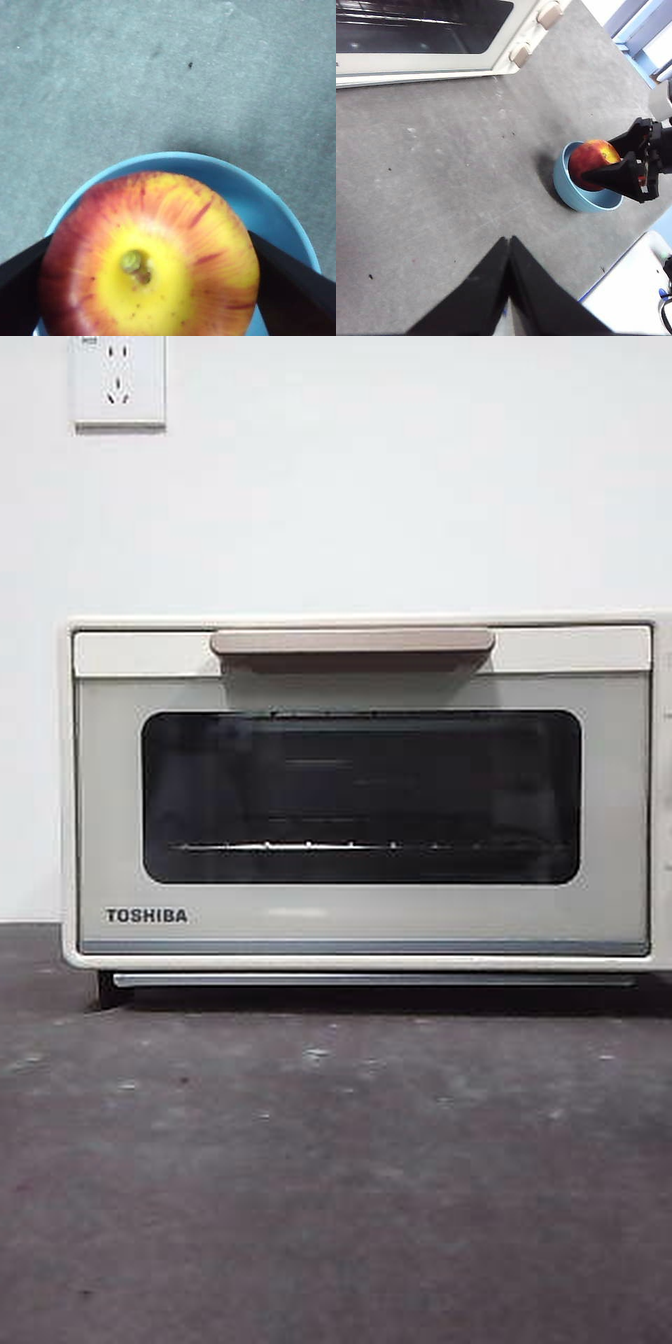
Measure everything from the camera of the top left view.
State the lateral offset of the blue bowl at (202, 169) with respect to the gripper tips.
right 0.02 m
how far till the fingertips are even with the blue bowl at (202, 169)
roughly 0.03 m
